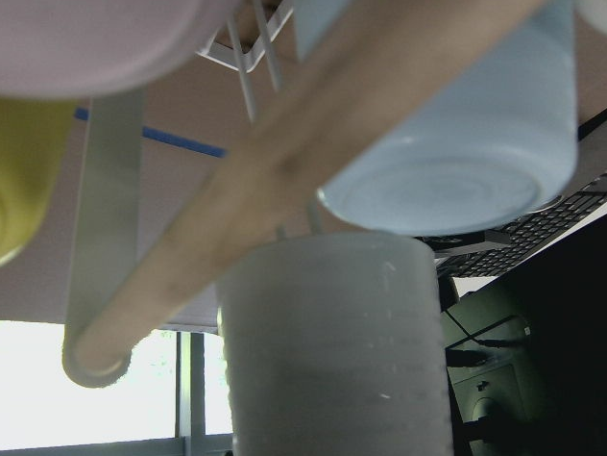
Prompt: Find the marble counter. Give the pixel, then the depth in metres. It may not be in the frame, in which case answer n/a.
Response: n/a

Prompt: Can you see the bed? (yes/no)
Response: No.

